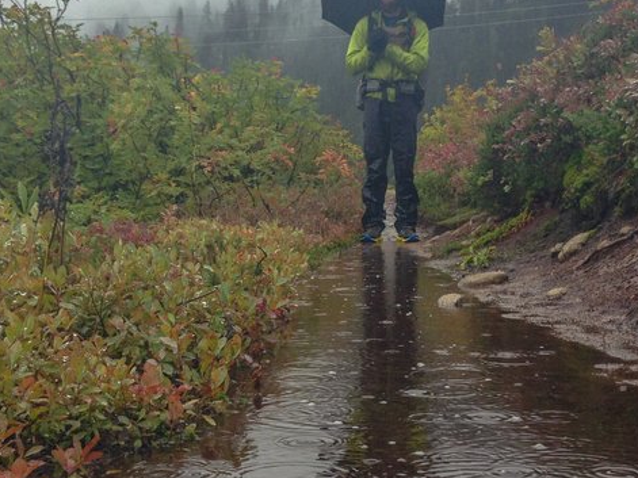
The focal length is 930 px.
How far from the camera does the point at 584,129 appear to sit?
28.6 feet

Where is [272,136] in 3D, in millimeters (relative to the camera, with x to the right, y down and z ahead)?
(-637, -1428, 12947)

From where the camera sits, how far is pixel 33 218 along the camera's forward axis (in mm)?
5570

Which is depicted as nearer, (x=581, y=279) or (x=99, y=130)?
(x=581, y=279)

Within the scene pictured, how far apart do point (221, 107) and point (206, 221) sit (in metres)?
4.71

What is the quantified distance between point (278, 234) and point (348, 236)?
182 inches

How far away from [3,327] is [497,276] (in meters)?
5.59

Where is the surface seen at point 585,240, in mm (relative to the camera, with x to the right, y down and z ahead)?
(2475, 15, 8544)

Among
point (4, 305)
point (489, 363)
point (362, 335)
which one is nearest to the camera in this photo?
point (4, 305)

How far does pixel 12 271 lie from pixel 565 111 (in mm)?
6610

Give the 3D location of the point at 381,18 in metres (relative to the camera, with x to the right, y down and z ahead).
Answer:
(0.66, -2.36, 9.85)

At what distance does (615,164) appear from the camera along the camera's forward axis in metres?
8.66

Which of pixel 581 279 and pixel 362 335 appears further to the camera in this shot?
pixel 581 279

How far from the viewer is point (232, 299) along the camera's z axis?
17.4 ft

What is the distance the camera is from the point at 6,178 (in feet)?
30.7

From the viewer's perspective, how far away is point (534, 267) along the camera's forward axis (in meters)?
9.01

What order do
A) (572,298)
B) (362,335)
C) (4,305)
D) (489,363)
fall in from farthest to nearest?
(572,298), (362,335), (489,363), (4,305)

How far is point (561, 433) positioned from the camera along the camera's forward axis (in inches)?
142

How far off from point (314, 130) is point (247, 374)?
10.4 metres

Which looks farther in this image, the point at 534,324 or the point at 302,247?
the point at 302,247

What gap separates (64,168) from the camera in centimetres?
480

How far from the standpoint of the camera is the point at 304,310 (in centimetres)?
706

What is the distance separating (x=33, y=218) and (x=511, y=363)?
2.87 metres
